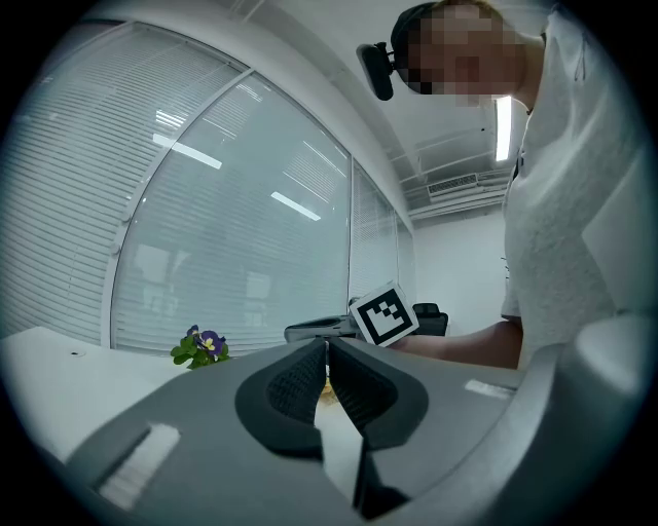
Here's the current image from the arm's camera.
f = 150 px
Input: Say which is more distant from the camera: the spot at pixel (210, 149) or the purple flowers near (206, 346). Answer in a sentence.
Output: Ranking the spot at pixel (210, 149) and the purple flowers near (206, 346) by depth, the farther comes out as the spot at pixel (210, 149).
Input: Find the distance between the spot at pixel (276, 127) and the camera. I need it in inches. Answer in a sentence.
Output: Measured from the camera, the spot at pixel (276, 127) is 26.9 inches away.
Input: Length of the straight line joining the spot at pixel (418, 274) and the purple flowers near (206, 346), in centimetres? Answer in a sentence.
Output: The actual distance between the spot at pixel (418, 274) and the purple flowers near (206, 346) is close to 307.5 centimetres.
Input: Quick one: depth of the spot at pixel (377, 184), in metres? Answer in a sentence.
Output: The spot at pixel (377, 184) appears at a camera distance of 1.649 metres.
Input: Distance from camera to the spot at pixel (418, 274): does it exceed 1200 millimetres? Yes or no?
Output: yes
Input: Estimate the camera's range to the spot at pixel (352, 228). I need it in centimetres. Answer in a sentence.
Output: In camera coordinates, the spot at pixel (352, 228) has a depth of 110.0 centimetres.
